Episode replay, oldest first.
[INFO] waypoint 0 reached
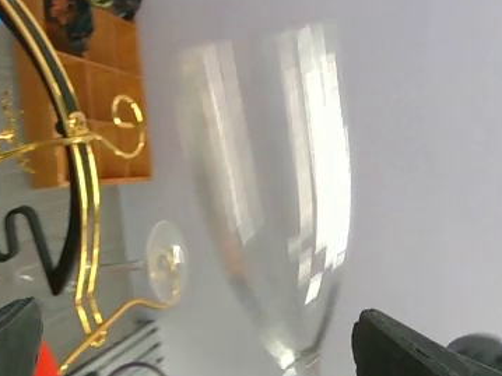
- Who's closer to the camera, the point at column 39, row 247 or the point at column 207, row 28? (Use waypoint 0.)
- Looks like the point at column 39, row 247.
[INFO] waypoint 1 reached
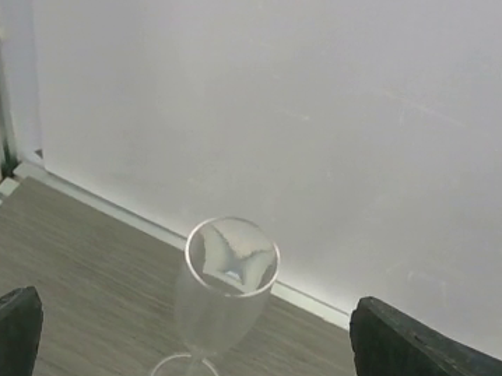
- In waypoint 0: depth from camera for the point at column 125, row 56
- The point at column 125, row 56 sits about 0.889m away.
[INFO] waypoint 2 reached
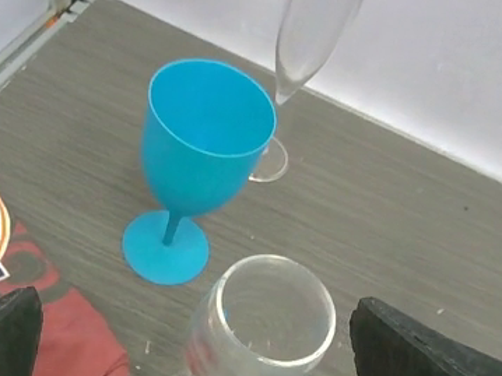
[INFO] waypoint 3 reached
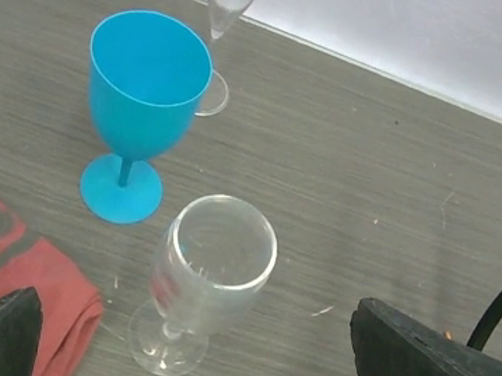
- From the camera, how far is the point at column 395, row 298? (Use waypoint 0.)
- Somewhere near 0.864m.
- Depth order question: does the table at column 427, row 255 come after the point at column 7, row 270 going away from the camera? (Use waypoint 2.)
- Yes
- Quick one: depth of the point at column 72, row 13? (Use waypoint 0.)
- 0.719m.
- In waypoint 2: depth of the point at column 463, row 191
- It's 0.620m away.
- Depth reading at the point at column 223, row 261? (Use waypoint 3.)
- Depth: 0.325m.
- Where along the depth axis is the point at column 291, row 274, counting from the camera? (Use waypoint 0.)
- The depth is 0.192m.
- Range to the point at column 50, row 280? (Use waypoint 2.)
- The point at column 50, row 280 sits about 0.377m away.
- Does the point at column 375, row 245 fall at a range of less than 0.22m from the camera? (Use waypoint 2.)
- No
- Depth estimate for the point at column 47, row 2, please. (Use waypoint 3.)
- Maybe 0.588m.
